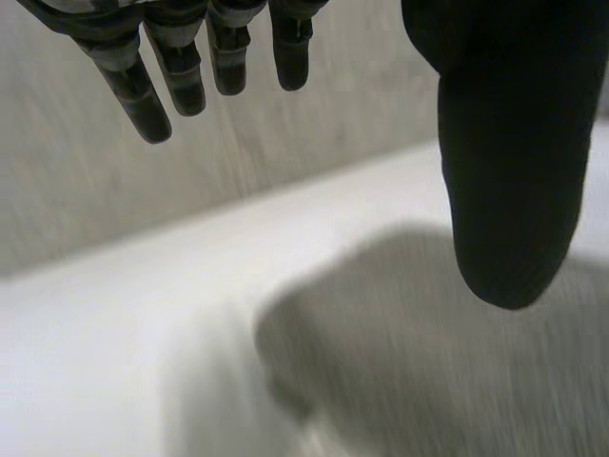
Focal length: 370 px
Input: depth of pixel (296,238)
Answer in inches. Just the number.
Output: 19.7
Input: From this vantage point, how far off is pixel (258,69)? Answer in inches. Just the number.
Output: 25.3
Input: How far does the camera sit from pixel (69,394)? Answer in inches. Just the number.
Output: 12.2
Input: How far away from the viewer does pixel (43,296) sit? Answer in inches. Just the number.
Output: 19.6
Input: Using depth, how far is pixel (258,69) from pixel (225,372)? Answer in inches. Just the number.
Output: 20.6
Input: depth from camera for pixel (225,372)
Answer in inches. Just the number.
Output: 11.8
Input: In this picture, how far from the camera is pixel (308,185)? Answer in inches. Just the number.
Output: 28.5
